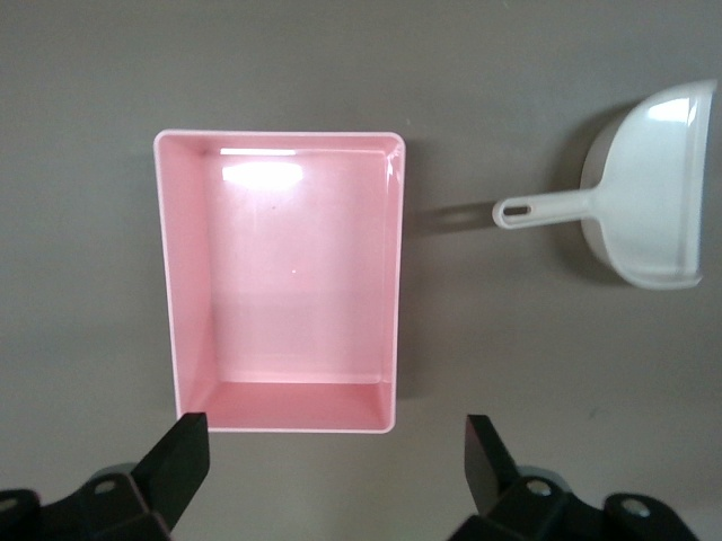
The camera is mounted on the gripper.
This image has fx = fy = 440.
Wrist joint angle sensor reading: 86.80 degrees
Can you see whether the bin at pixel (185, 282) or pixel (579, 478) is farther from the camera? Return JSON. Answer: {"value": "pixel (579, 478)"}
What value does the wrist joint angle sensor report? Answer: 86.80 degrees
How far is the dustpan at pixel (653, 193) to pixel (29, 131) (cm)? Return JSON. Answer: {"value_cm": 74.3}
What's the depth to the dustpan at pixel (653, 193) (cm)? Return JSON. Answer: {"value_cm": 52.5}
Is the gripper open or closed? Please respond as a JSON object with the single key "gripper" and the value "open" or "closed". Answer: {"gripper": "open"}
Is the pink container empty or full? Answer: Empty
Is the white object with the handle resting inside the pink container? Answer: No, the white object is outside the pink container.
